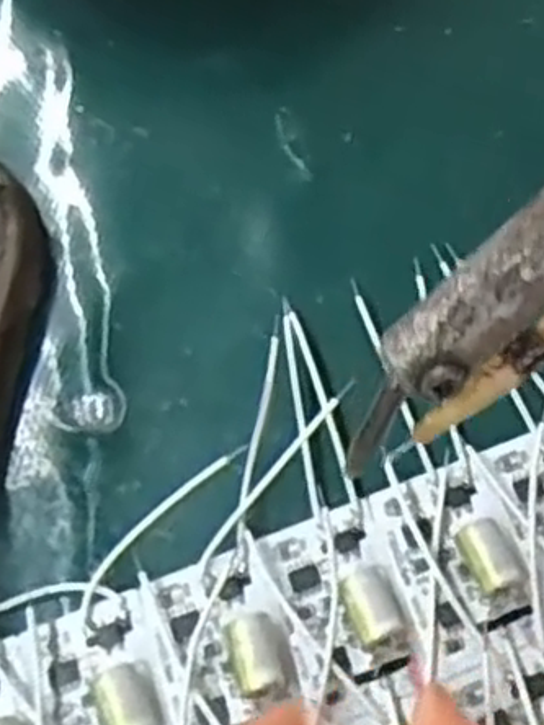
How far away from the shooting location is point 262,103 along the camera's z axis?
243mm

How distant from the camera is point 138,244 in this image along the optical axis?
23.2cm

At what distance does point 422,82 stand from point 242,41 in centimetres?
4.7

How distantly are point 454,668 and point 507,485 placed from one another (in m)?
0.034

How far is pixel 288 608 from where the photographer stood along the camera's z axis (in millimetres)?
195

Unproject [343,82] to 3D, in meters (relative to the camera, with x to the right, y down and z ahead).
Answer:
(0.017, -0.067, 0.244)

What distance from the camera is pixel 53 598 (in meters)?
0.203

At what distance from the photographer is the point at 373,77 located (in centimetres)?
24.3

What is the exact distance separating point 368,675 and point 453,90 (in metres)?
0.131

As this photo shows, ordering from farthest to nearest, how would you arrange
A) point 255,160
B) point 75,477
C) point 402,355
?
point 255,160 > point 75,477 > point 402,355

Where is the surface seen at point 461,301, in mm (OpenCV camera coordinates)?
(27, -9, 146)

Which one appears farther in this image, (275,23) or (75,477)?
(275,23)

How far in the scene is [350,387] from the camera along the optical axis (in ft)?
0.689

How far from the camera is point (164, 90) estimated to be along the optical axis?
249 mm

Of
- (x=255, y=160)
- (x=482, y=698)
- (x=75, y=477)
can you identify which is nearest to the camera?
(x=482, y=698)

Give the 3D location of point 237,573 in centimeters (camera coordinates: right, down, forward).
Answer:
(-0.6, 3.9, 19.9)

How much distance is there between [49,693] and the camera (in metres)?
0.196

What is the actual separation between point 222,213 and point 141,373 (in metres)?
0.041

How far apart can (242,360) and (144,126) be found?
2.58 inches

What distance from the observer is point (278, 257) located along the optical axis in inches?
8.86

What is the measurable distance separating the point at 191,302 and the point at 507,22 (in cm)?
10.4

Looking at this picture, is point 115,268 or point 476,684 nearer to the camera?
point 476,684

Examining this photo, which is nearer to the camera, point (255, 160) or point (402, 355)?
point (402, 355)
